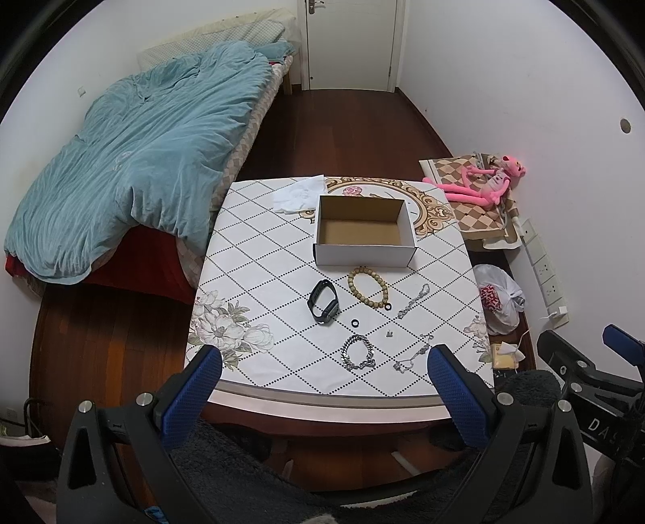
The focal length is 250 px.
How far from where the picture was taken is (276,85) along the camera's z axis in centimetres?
110.0

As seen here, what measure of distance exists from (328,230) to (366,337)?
0.233 metres

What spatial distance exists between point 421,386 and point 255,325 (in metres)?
0.302

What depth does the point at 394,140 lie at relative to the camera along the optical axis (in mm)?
1467

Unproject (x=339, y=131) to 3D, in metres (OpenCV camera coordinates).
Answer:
(0.106, -0.985, 1.505)

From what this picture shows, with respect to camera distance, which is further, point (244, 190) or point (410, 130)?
point (410, 130)

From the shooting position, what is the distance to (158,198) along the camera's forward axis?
1.351 ft

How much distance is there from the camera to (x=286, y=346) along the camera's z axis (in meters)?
0.398

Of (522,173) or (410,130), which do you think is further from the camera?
(410,130)

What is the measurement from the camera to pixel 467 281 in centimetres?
45.2

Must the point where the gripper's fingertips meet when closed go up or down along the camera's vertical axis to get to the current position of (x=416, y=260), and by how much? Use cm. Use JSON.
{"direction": "up", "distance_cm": 6.3}

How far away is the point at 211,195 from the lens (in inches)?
20.52

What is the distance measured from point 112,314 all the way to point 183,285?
768 millimetres

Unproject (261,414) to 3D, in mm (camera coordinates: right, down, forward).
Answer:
(-99, 222, 339)

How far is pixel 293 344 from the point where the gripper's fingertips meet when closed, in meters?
0.286

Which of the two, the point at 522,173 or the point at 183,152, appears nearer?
the point at 183,152

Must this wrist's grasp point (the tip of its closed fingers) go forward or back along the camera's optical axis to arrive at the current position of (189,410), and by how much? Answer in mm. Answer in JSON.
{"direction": "back", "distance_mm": 57}

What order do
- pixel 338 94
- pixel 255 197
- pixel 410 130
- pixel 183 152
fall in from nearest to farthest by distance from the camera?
1. pixel 183 152
2. pixel 255 197
3. pixel 410 130
4. pixel 338 94

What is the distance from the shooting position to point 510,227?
0.803m

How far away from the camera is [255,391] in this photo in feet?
1.179

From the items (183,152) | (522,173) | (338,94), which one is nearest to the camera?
(183,152)

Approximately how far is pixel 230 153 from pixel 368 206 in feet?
1.484

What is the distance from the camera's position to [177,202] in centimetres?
43.7

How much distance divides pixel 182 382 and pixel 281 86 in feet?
8.545

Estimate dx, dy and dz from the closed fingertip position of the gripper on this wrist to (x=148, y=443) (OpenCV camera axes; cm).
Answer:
(-4.9, 1.3, -8.7)

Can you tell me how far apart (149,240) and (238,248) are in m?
0.255

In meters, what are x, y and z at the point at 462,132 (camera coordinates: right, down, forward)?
(0.800, -0.817, 1.091)
